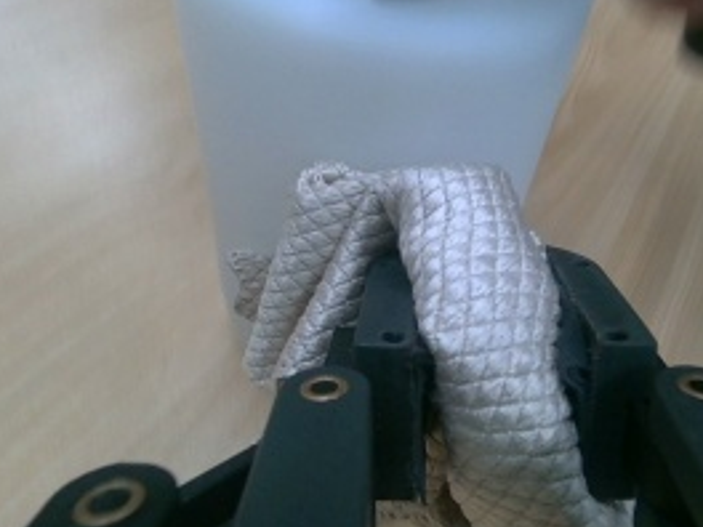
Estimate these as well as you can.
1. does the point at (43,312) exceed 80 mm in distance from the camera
yes
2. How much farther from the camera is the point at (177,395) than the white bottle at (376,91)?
78 mm
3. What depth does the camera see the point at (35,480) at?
161 mm
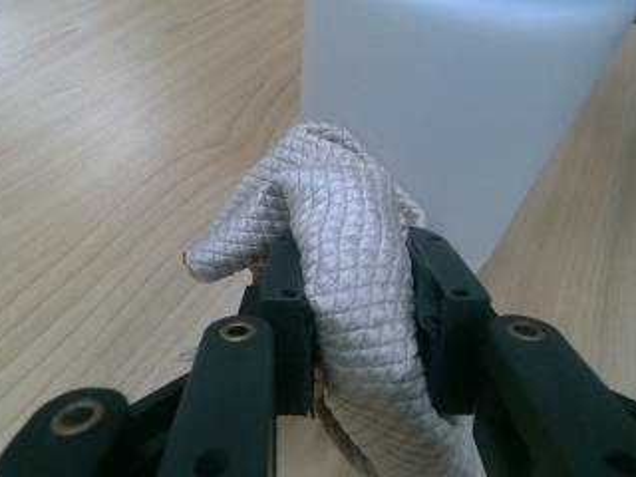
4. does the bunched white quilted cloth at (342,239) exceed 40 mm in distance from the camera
yes
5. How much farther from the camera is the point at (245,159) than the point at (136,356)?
69 mm
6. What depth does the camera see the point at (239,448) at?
49 mm
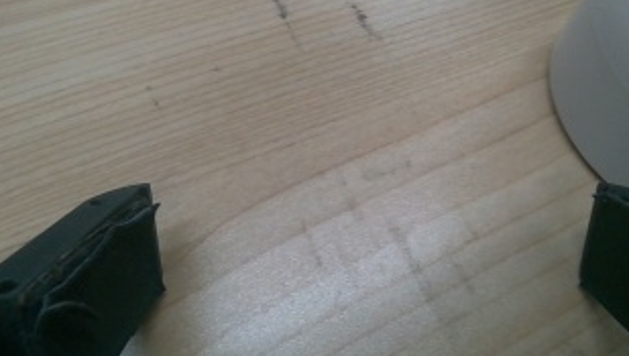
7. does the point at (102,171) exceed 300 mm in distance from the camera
no
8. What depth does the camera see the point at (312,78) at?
121 mm
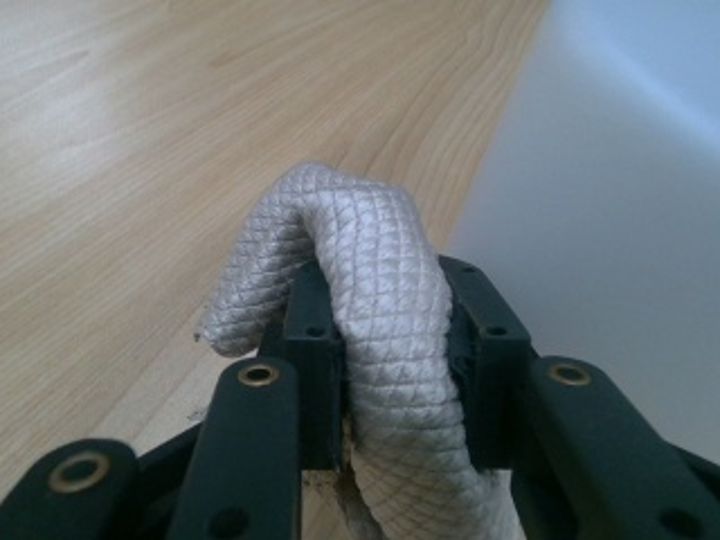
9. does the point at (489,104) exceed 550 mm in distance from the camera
no
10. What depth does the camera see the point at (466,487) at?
79 mm
